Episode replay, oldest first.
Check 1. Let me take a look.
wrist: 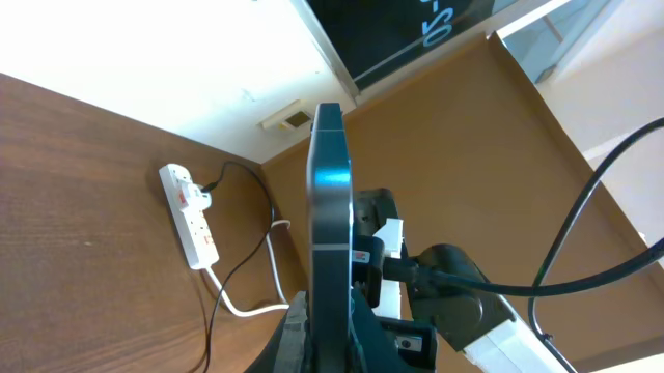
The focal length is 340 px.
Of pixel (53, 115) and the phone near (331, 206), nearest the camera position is the phone near (331, 206).
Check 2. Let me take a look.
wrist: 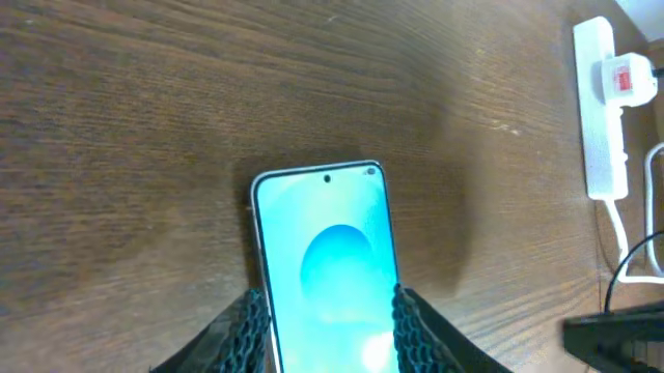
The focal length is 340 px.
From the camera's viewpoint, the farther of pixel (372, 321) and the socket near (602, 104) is the socket near (602, 104).
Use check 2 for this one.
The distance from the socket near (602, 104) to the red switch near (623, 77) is 3.3 cm.
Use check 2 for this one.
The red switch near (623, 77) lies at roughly 34.2 cm from the camera.
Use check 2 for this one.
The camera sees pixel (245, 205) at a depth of 13.4 cm.
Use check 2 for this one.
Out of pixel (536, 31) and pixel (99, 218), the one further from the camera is pixel (536, 31).
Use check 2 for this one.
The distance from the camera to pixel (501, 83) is 27.2 cm.
